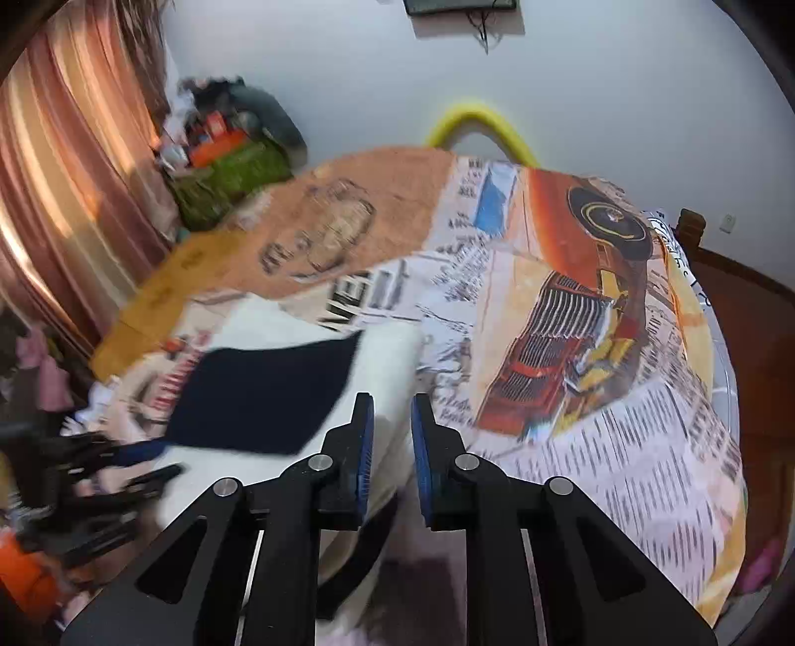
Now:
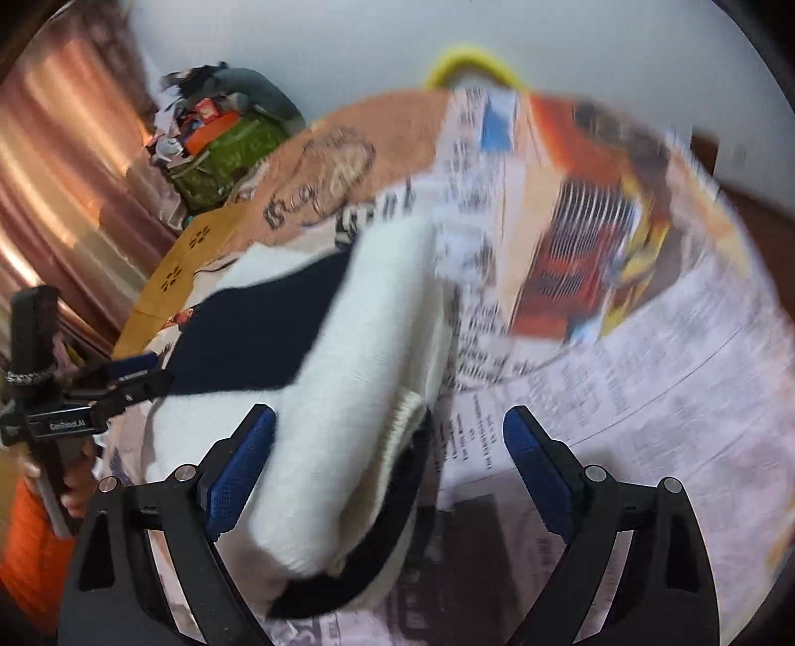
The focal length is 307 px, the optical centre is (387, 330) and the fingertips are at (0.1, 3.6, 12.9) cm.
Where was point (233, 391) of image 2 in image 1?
[238, 452]
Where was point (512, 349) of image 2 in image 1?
[475, 439]
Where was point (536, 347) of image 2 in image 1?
[496, 439]
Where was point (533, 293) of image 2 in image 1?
[500, 394]
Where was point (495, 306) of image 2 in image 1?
[465, 402]
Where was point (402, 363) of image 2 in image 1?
[383, 452]
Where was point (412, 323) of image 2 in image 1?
[395, 424]
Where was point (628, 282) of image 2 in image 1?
[584, 390]
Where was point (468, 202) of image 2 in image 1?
[456, 292]
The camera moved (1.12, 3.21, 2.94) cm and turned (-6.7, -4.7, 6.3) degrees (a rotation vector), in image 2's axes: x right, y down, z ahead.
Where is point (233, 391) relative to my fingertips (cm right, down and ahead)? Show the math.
Match in image 1: (238, 452)
Lens distortion: too large to triangulate
Depth: about 14.4 cm
Right of the camera: about -8.0 cm
Down from the camera: about 3.2 cm
From the fingertips = (right, down, depth) - fingertips = (-8.0, 3.2, 14.4) - (0.1, 3.6, 12.9) = (-8.1, -0.4, 1.5) cm
Between the fingers? no
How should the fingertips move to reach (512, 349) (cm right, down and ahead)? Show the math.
Match in image 1: (475, 439)
Lens distortion: too large to triangulate
Depth: about 15.8 cm
Right of the camera: about 6.8 cm
Down from the camera: about 1.0 cm
From the fingertips = (right, down, depth) - fingertips = (6.8, 1.0, 15.8) - (0.1, 3.6, 12.9) = (6.7, -2.6, 2.9) cm
Between the fingers? no
